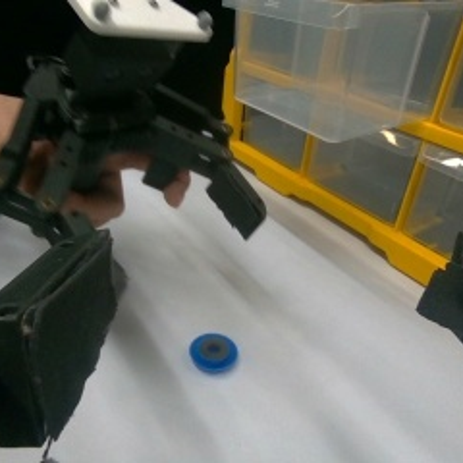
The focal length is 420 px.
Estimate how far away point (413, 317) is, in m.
0.305
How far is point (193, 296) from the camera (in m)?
0.304
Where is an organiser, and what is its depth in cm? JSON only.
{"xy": [340, 62], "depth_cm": 24.7}
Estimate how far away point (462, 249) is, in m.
0.092
